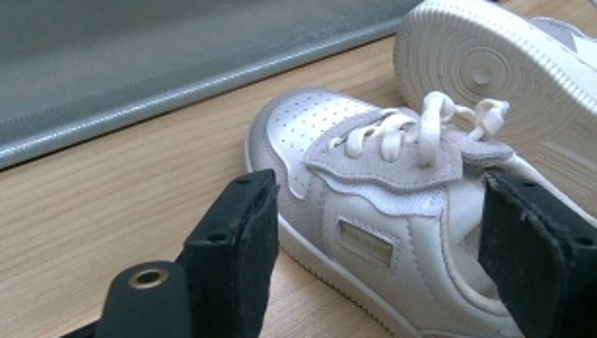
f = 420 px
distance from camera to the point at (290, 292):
17 cm
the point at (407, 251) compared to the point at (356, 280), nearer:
the point at (407, 251)
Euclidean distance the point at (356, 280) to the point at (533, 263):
9 cm
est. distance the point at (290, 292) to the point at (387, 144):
7 cm
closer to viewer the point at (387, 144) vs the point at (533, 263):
the point at (533, 263)
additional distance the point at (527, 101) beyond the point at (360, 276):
3 cm
